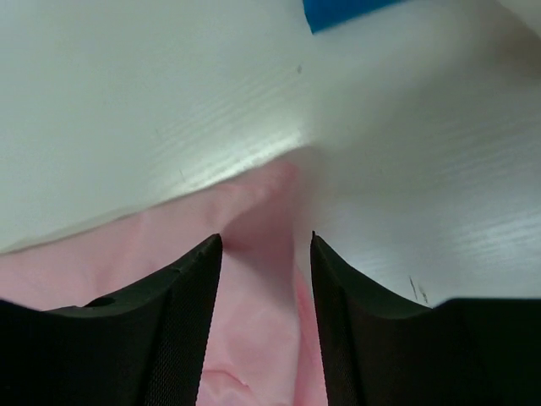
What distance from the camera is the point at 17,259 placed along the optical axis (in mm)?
249

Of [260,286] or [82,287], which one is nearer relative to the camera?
[260,286]

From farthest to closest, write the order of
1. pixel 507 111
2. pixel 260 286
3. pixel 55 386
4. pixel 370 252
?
pixel 260 286 > pixel 370 252 > pixel 507 111 > pixel 55 386

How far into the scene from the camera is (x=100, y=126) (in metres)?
0.196

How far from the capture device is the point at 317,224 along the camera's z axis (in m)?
0.177

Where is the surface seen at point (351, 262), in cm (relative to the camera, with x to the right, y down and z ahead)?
(3.9, 3.3, 17.8)

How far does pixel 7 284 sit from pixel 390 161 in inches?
11.79

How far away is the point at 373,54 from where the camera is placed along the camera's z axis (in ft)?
0.482

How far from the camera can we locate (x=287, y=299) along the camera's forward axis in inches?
7.68

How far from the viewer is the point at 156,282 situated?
92 millimetres

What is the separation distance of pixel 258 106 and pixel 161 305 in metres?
0.117

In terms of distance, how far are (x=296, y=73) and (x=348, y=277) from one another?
10.5cm

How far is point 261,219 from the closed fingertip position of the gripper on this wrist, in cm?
3.7

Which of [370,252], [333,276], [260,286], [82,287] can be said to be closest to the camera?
[333,276]

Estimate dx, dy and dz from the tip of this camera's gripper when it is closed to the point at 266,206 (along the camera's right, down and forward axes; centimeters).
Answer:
(0.0, -1.6, 3.3)

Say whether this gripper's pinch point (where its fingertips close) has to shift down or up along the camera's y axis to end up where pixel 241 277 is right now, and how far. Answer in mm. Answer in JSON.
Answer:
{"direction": "down", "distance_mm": 27}

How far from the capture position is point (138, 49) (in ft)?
0.578

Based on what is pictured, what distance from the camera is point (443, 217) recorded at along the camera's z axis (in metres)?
0.159

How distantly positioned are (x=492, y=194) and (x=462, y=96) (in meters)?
0.047

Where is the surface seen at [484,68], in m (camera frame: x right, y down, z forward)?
(0.087, -0.055, 0.137)

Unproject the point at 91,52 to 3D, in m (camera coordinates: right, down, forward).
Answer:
(-0.105, -0.083, 0.184)

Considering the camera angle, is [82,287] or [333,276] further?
[82,287]

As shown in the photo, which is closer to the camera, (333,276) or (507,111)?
(333,276)

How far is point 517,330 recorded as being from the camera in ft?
0.105

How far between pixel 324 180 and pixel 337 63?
5.6cm

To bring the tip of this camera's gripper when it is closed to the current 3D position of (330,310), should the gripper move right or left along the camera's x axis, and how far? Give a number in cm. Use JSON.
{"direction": "right", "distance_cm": 2.1}

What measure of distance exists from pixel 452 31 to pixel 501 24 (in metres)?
0.018
